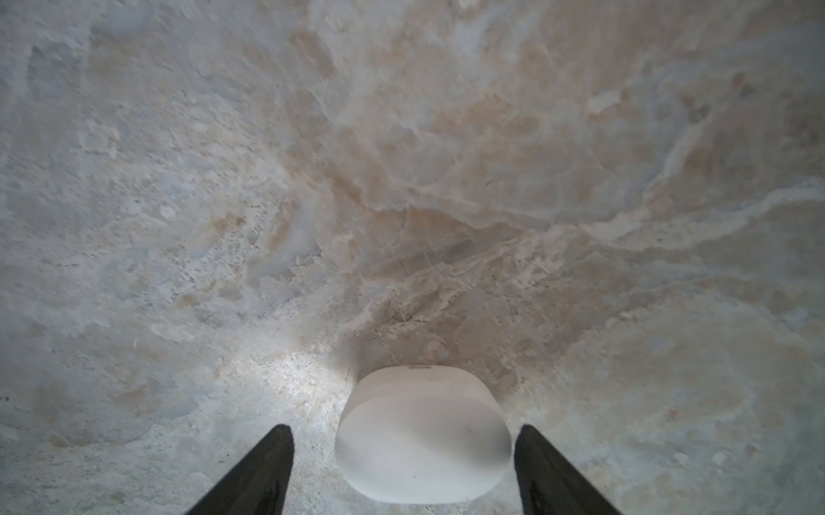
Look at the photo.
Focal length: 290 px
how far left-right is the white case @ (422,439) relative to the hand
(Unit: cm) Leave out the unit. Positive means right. 0.7
